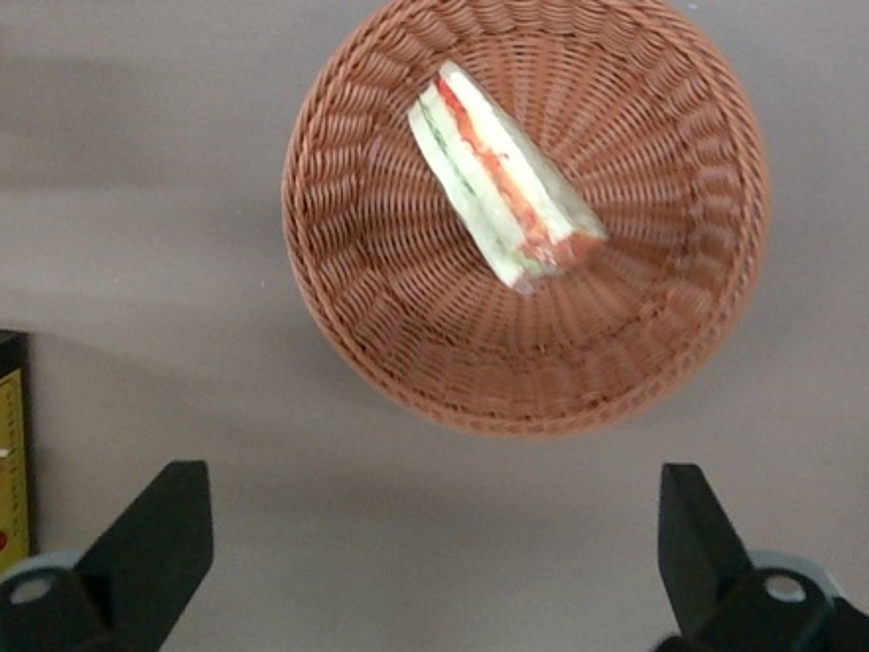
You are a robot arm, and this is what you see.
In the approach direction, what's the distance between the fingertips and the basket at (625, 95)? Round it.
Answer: approximately 0.34 meters
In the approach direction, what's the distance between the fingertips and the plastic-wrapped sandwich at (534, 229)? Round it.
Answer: approximately 0.23 meters
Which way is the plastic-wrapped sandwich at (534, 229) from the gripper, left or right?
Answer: right
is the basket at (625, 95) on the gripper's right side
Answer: yes
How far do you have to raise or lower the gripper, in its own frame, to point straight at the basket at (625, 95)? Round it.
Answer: up by 0.08 meters
